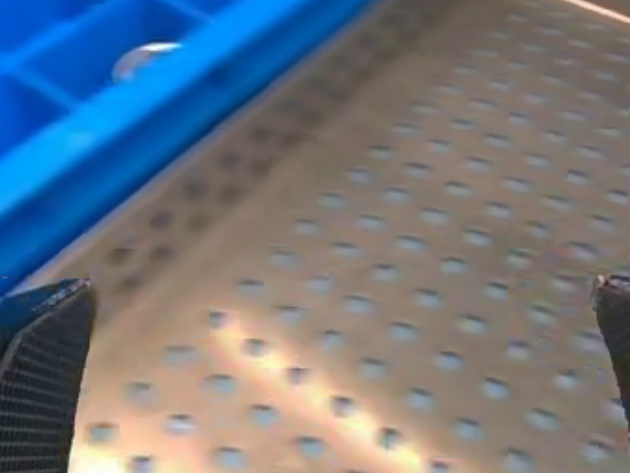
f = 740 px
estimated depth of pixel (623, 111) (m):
0.29
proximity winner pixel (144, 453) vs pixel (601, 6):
pixel (144, 453)
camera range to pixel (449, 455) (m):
0.20
